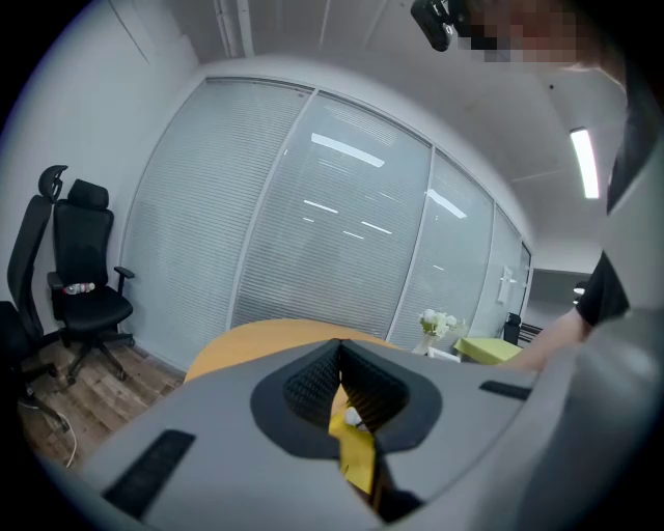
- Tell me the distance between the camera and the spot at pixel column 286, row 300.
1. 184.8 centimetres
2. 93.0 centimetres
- 2
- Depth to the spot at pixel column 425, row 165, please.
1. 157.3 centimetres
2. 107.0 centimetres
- 2
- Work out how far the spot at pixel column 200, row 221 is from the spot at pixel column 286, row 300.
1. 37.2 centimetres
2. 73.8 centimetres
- 2
